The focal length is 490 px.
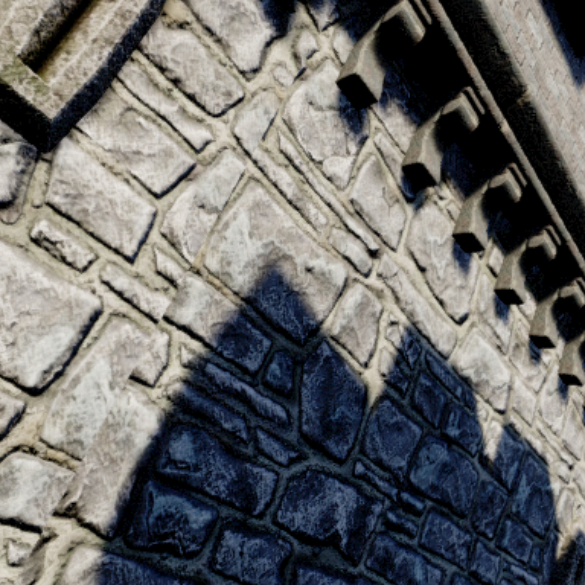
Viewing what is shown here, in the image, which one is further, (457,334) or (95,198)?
(457,334)

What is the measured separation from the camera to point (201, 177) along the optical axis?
309 centimetres

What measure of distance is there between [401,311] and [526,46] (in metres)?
2.85

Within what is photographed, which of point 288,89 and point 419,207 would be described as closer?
point 288,89

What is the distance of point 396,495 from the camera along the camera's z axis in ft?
14.8

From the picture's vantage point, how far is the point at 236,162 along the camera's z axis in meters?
3.28

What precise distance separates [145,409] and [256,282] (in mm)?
1162

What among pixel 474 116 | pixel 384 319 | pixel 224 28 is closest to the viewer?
pixel 224 28

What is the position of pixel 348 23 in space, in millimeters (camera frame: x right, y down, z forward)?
(414, -2164, 4119)

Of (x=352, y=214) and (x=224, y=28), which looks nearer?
(x=224, y=28)

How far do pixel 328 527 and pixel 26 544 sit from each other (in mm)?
2350

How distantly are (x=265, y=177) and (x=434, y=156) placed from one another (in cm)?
193

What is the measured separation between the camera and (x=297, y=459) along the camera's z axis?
12.1ft

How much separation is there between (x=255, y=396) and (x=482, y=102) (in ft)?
11.1

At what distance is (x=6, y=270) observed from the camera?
2282 millimetres

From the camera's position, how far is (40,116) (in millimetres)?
2309

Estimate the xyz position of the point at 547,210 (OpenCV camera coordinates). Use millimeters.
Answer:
(2653, -852, 5635)

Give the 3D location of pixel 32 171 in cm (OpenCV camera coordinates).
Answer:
(-135, -62, 238)

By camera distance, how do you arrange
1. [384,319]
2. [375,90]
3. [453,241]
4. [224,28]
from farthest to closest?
[453,241] > [384,319] > [375,90] > [224,28]

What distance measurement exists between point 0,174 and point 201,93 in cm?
137

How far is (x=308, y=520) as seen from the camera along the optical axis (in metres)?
3.74

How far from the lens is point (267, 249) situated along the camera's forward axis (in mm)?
3500

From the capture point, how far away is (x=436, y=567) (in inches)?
194
